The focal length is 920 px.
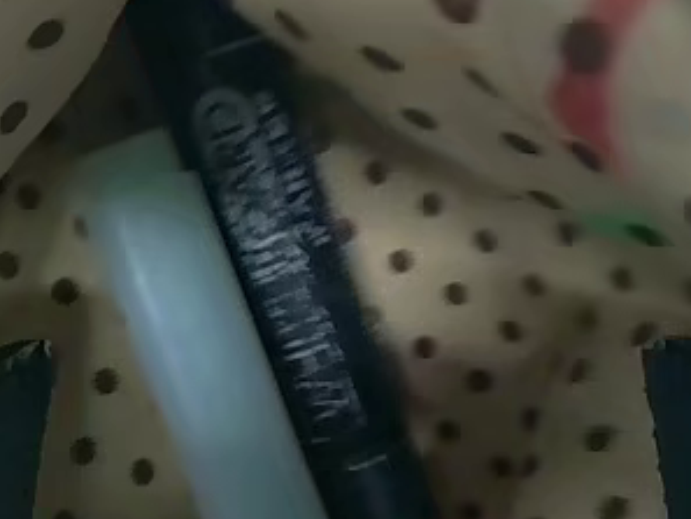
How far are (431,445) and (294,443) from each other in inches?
0.68

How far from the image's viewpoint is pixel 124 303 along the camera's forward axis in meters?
0.103

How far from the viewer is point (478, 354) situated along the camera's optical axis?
0.365ft

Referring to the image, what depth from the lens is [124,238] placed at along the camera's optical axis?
0.333 ft

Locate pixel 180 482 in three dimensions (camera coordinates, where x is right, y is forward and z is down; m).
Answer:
(-0.021, 0.115, 0.028)

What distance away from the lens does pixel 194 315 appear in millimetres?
102

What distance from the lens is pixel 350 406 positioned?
106 millimetres

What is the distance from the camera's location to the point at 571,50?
2.52 inches

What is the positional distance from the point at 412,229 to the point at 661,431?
35 mm

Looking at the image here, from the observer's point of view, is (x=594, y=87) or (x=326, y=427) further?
(x=326, y=427)

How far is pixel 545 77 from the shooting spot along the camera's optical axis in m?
0.068

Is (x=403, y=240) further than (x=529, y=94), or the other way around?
(x=403, y=240)

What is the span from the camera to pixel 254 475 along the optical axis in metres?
0.102

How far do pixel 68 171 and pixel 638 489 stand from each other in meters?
0.073

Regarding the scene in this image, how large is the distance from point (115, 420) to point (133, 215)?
2.5 centimetres

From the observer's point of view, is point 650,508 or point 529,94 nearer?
point 529,94

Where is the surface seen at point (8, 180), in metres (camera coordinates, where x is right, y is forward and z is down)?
(-0.039, 0.104, -0.009)

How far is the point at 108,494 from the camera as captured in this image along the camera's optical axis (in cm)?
11.0

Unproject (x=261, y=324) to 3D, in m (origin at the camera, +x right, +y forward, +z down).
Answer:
(-0.010, 0.105, 0.007)

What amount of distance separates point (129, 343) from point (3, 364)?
25mm

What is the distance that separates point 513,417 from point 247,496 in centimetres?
3.3
